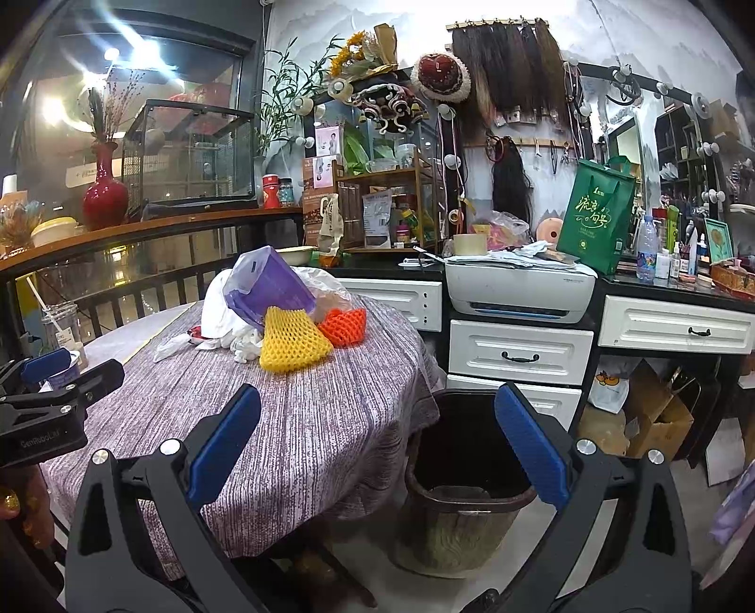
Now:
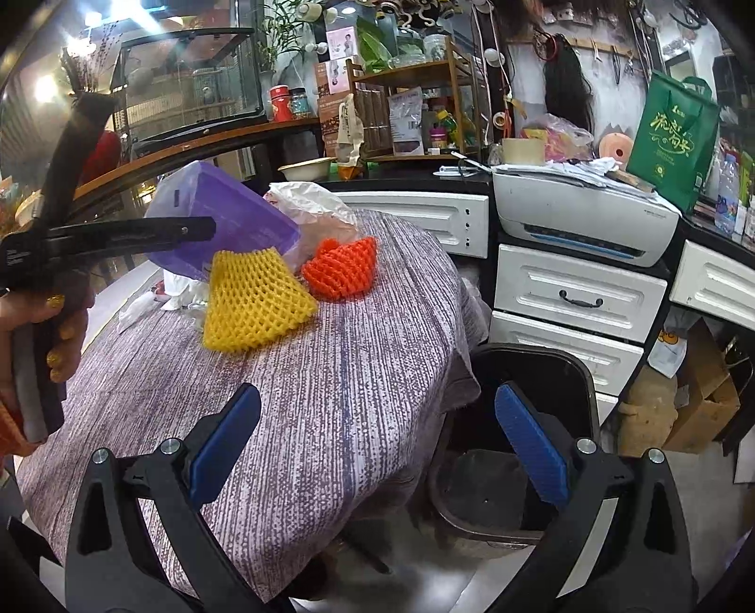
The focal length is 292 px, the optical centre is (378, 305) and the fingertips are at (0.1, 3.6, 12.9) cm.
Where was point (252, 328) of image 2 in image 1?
[295, 355]
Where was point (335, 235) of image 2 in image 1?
[336, 307]
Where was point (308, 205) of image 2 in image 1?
[320, 285]
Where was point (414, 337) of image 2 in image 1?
[394, 363]
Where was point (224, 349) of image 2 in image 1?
[272, 369]
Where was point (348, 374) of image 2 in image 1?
[359, 380]
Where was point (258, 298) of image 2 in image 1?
[297, 338]
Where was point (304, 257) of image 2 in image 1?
[314, 321]
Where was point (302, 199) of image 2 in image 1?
[316, 280]
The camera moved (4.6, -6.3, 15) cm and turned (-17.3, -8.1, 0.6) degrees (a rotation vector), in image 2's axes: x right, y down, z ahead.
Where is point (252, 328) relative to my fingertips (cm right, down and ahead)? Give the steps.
In image 1: (295, 355)
Lens distortion: small
Without the rotation = (295, 355) rotated by (17.3, 8.1, -0.6) degrees = (339, 266)
Shift in x = 339 − 252 = 87 px
Pixels from centre = 339 − 378 = -39 px
Depth = (focal length × move right − pixels from centre × move ahead) ÷ shift = (292 × 4.6 − (-39) × 15) ÷ 87 = (1343.2 − (-585)) ÷ 87 = 1928.2 ÷ 87 = 22.2 cm
Right of the camera ≈ -10.3 cm
Down from the camera ≈ 1.8 cm
From the fingertips = (right, down, depth) − fingertips = (-10.3, 1.8, 22.2) − (0.1, 3.6, 12.9) = (-10.4, -1.8, 9.3) cm
Is that point where the fingertips would close? no
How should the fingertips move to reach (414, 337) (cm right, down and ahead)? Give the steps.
In image 1: (394, 363)
Lens distortion: small
Without the rotation = (394, 363) rotated by (17.3, 8.1, -0.6) degrees = (436, 274)
Shift in y = 274 − 337 = -63 px
Pixels from centre = 274 − 305 = -31 px
Depth = (focal length × move down − pixels from centre × move ahead) ÷ shift = (292 × (-6.3) − (-31) × 15) ÷ (-63) = (-1839.6 − (-465)) ÷ (-63) = -1374.6 ÷ (-63) = 21.8 cm
Right of the camera = (x − centre x) × depth ÷ focal length = (414 − 378) × 21.8 ÷ 292 = 2.7 cm
Down from the camera = (y − centre y) × depth ÷ focal length = (337 − 305) × 21.8 ÷ 292 = 2.4 cm
From the fingertips = (right, down, depth) − fingertips = (2.7, 2.4, 21.8) − (0.1, 3.6, 12.9) = (2.6, -1.2, 8.9) cm
Is that point where the fingertips would close? no
